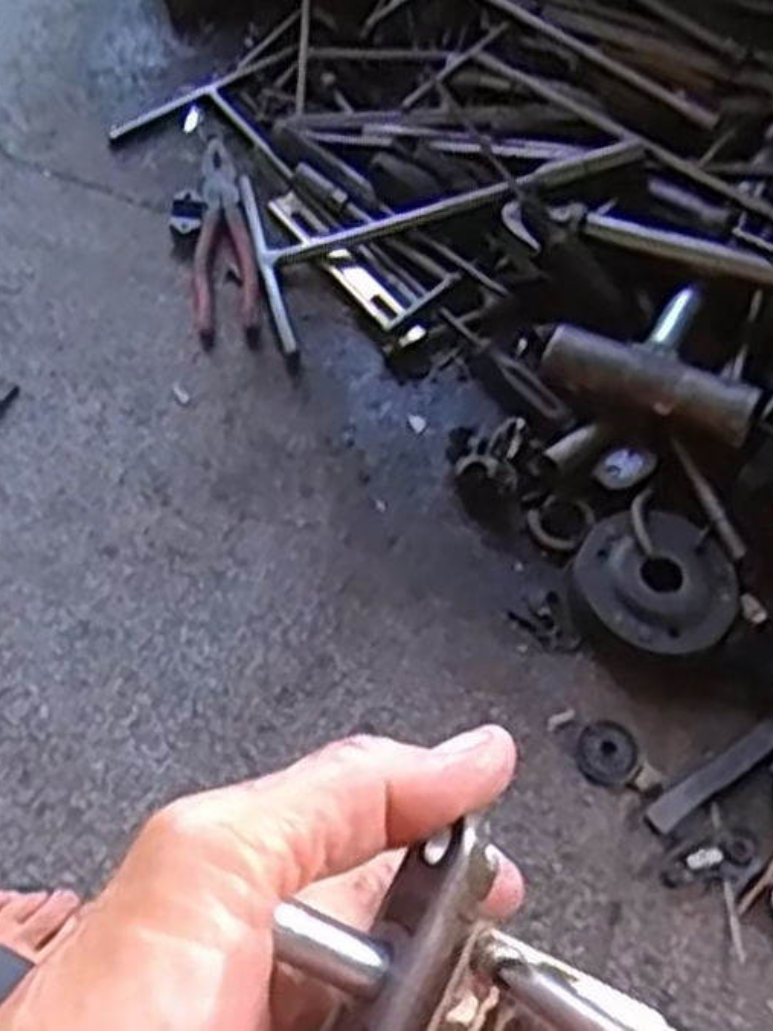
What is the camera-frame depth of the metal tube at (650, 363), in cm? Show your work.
Opposite edges: (552, 331), (760, 398)
True size across the line of sight ≈ 15.3 cm
Size in pixels = √((760 - 552)² + (398 - 331)²) = 219 px
Focal length ≈ 1190 px
Depth = focal length × true size / size in pixels = 1190 × 15.3 / 219 = 83.1 cm
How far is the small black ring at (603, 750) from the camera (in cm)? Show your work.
Opposite edges: (607, 720), (608, 788)
True size across the line of sight ≈ 4.2 cm
Size in pixels = √((608 - 607)² + (788 - 720)²) = 68 px
Depth = focal length × true size / size in pixels = 1190 × 4.2 / 68 = 73.5 cm
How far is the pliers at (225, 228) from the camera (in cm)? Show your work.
Opposite edges: (206, 148), (211, 345)
True size across the line of sight ≈ 15.2 cm
Size in pixels = √((211 - 206)² + (345 - 148)²) = 197 px
Depth = focal length × true size / size in pixels = 1190 × 15.2 / 197 = 91.8 cm
